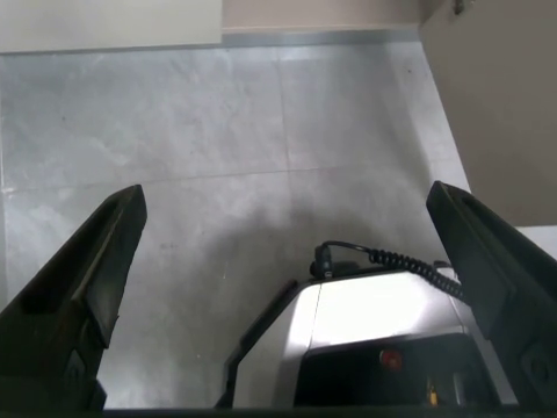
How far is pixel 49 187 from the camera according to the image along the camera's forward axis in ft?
2.340

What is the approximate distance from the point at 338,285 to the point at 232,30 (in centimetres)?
47.2

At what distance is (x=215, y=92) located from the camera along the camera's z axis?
30.43 inches

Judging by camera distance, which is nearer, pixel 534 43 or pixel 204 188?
pixel 534 43

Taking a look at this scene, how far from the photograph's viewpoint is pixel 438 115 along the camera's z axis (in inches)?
33.87

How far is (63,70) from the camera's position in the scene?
0.720 m

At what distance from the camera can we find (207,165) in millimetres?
765

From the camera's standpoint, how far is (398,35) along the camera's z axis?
80.0 centimetres

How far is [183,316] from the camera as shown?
2.482ft

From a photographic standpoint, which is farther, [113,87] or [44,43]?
[113,87]

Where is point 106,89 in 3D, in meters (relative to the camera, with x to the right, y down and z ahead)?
(-0.340, -0.235, 0.735)

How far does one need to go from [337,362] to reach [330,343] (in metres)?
0.030

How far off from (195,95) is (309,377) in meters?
0.563

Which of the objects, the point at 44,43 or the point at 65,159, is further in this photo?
the point at 65,159

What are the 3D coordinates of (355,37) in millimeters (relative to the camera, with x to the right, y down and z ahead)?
(159, -354, 796)

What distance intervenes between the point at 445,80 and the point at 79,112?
70.2cm

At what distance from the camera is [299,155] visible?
2.625 feet

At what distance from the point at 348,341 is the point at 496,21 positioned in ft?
1.728

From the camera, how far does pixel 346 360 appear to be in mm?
538

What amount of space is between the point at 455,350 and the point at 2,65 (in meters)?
0.927

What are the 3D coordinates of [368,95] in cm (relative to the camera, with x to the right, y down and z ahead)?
(19.4, -24.5, 83.5)
